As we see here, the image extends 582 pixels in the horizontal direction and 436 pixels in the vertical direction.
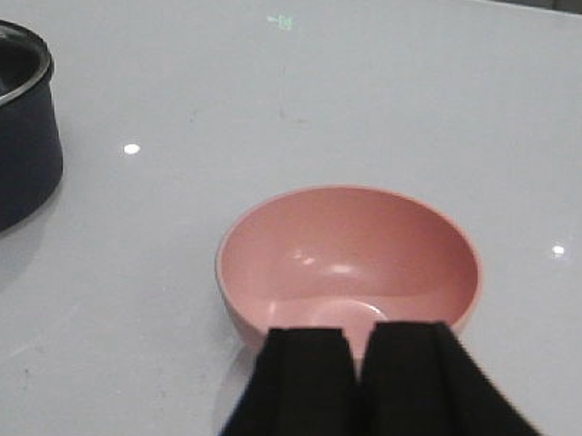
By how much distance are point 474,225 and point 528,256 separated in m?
0.044

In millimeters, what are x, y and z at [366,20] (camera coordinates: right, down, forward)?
(85, -223, 784)

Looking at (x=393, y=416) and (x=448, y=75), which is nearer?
(x=393, y=416)

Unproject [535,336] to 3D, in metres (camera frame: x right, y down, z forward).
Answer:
(0.137, 0.067, 0.390)

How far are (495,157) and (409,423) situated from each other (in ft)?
1.596

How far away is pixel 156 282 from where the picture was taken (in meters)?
0.426

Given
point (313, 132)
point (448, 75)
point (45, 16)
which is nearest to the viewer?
point (313, 132)

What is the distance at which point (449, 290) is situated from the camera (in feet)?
1.227

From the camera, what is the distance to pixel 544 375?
1.206 ft

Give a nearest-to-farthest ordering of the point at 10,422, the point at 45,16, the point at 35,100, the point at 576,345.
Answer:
the point at 10,422 < the point at 576,345 < the point at 35,100 < the point at 45,16

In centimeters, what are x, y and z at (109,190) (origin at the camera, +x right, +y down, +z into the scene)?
(-12.6, -1.9, 50.2)

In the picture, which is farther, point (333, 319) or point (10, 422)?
point (333, 319)

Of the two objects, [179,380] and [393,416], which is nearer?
[393,416]

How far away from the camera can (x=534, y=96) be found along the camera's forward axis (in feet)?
2.084

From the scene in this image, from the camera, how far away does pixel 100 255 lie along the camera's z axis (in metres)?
0.445

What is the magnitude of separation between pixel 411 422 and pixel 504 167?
0.475 metres

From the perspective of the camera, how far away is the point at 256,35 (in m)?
0.741

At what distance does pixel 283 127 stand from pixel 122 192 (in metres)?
0.147

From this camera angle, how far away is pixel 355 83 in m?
0.650

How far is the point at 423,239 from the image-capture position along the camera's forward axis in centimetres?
39.0

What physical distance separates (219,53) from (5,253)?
0.331 metres

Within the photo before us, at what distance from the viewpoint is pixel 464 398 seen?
8.9 centimetres
